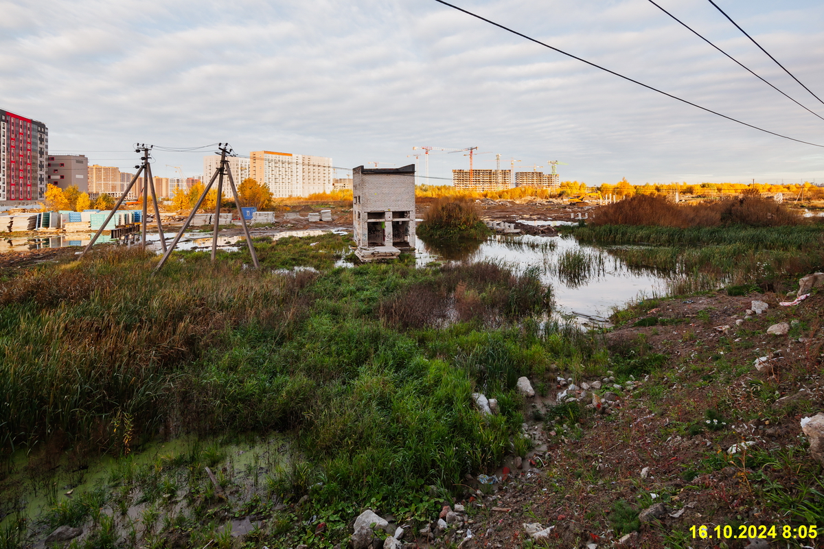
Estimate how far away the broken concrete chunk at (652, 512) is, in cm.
312.1
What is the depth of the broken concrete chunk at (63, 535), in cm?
360.7
